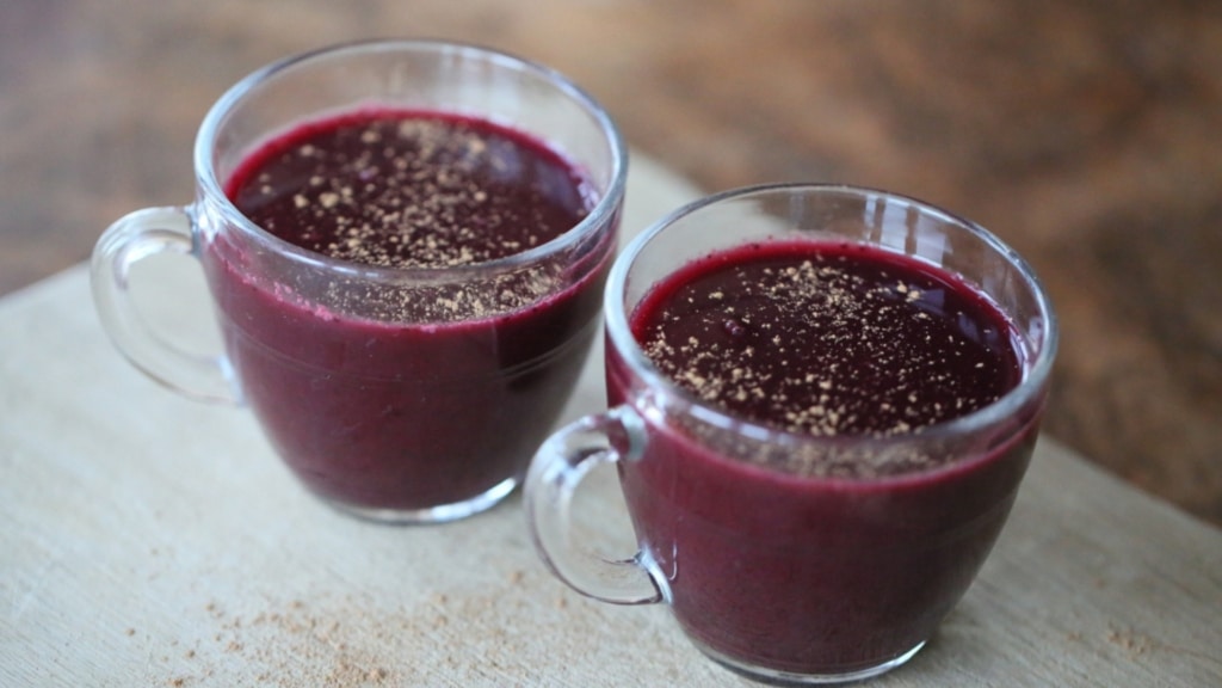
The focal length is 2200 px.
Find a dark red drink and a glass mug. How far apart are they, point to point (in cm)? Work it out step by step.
Dark red drink: pixel (840, 491), depth ≈ 39.6 cm
Glass mug: pixel (777, 522), depth ≈ 40.2 cm
Offset across the image ≈ 1.2 cm
Depth offset = 40.2 - 39.6 = 0.6 cm
Distance = √(offset across the image² + depth offset²) = √(1.2² + 0.6²) = 1.3 cm
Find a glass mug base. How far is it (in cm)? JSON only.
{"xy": [803, 677], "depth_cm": 44.1}
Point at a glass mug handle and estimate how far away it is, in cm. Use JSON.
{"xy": [130, 320], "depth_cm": 48.4}
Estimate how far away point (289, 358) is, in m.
0.448
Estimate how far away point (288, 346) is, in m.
0.446
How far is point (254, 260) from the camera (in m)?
0.442
